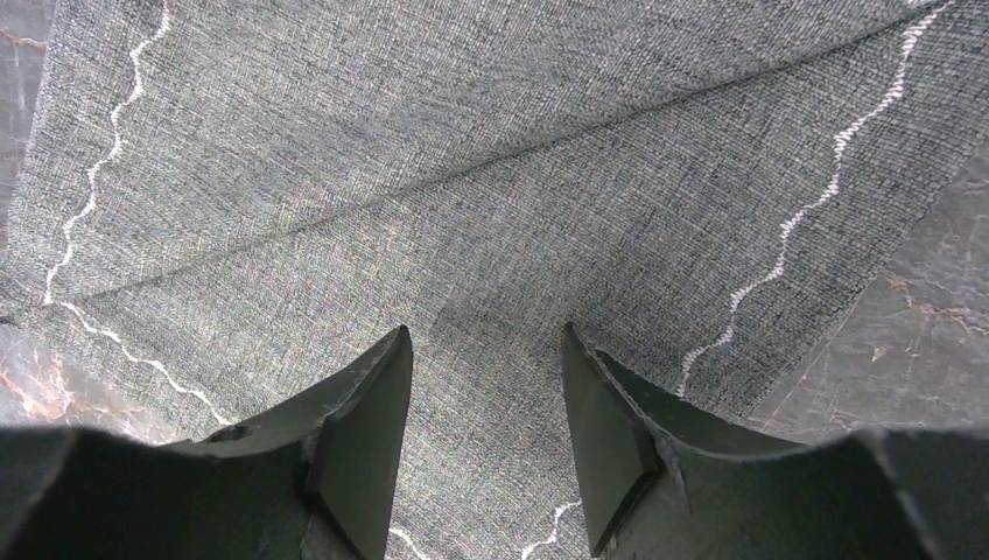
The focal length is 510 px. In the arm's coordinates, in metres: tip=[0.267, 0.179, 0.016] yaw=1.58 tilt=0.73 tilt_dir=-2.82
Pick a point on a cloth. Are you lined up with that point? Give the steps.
Cloth: at (324, 172)
Spot straight below the gripper: (496, 327)
Gap right in the image ≈ -0.059 m
Gap up in the image ≈ 0.049 m
Image right, in the arm's axes = (cos(yaw), sin(yaw)) = (cos(1.58), sin(1.58)) = (-0.009, 1.000)
Image up, in the arm's axes = (-sin(yaw), cos(yaw)) = (-1.000, -0.009)
Move = gap right · image right + gap up · image up = -0.059 · (-0.009, 1.000) + 0.049 · (-1.000, -0.009) = (-0.048, -0.059) m
Target = tip + move = (0.267, 0.179) + (-0.048, -0.059) = (0.219, 0.120) m
Length of the move = √((-0.048)² + (-0.059)²) = 0.076 m
Lined up (within 0.02 m)? 0.076 ≥ 0.02, so no
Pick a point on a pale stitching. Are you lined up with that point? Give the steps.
Pale stitching: at (914, 32)
Spot straight below the gripper: (496, 327)
Gap right in the image ≈ 0.100 m
Gap up in the image ≈ 0.079 m
Image right, in the arm's axes = (cos(yaw), sin(yaw)) = (cos(1.58), sin(1.58)) = (-0.009, 1.000)
Image up, in the arm's axes = (-sin(yaw), cos(yaw)) = (-1.000, -0.009)
Move = gap right · image right + gap up · image up = 0.100 · (-0.009, 1.000) + 0.079 · (-1.000, -0.009) = (-0.080, 0.099) m
Target = tip + move = (0.267, 0.179) + (-0.080, 0.099) = (0.187, 0.278) m
Length of the move = √((-0.080)² + 0.099²) = 0.127 m
Lined up (within 0.02 m)? 0.127 ≥ 0.02, so no
